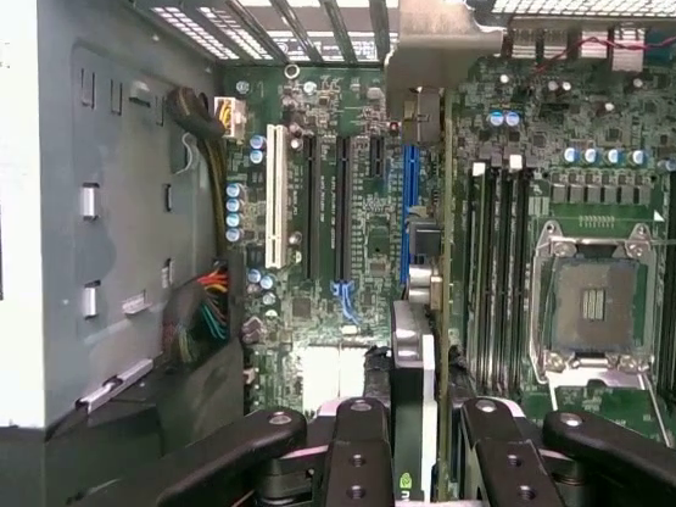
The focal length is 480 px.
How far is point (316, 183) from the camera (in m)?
0.30
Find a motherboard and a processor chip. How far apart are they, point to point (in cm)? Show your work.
Motherboard: at (593, 178), depth ≈ 29.3 cm
Processor chip: at (593, 288), depth ≈ 29.7 cm
Difference across the image ≈ 6.8 cm
Depth difference = 29.7 - 29.3 = 0.4 cm
Straight-line distance = sqrt(difference across the image^2 + depth difference^2) = sqrt(6.8^2 + 0.4^2) = 6.8 cm
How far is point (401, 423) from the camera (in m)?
0.13
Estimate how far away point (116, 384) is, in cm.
19.8
